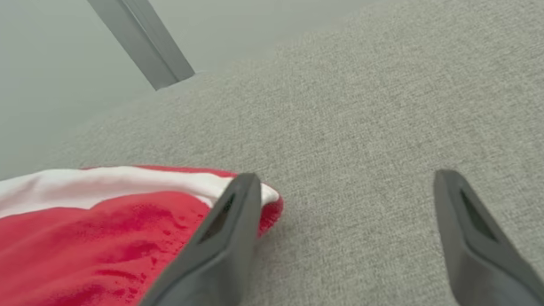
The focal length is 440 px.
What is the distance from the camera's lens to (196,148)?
0.859ft

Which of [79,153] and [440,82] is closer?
[440,82]

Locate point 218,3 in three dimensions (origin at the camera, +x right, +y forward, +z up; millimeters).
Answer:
(-73, 631, 211)

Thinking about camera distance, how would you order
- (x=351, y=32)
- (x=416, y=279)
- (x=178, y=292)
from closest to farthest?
(x=178, y=292)
(x=416, y=279)
(x=351, y=32)

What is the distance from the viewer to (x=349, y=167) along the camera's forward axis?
0.639 feet

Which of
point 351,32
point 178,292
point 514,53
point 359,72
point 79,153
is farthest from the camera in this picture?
point 79,153

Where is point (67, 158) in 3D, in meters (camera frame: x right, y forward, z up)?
(-0.146, 0.337, -0.004)

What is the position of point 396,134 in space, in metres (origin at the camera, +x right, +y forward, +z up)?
(0.058, 0.198, 0.009)

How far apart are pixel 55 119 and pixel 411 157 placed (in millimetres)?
703

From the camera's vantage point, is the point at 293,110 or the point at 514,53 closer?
the point at 514,53

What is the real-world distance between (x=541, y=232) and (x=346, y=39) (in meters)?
0.194

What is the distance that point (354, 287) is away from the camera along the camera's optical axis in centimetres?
15.2

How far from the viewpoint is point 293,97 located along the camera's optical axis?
262mm

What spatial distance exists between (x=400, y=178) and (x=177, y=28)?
21.62 inches

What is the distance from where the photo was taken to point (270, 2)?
24.72 inches

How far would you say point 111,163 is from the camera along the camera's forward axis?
0.295 metres

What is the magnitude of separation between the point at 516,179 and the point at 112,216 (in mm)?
164

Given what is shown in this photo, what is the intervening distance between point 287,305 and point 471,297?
0.089m

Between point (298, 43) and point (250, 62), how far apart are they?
41 millimetres

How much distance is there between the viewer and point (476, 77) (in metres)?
0.203

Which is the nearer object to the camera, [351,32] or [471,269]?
[471,269]

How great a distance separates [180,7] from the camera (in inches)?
25.11

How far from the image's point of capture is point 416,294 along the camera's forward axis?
0.459ft
